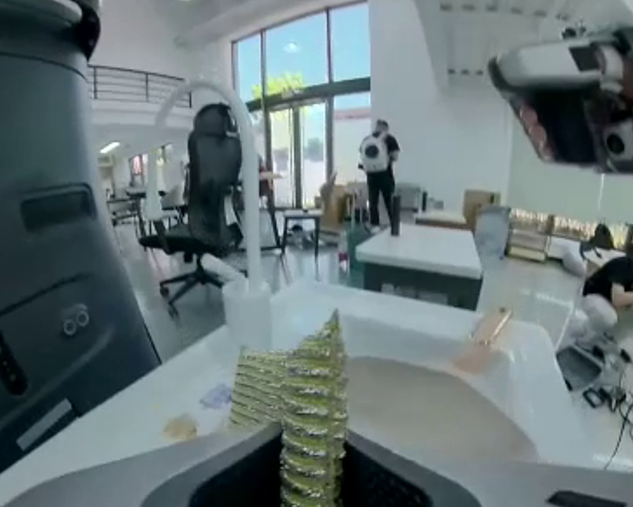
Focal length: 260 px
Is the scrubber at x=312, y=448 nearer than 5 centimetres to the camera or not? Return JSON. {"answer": false}
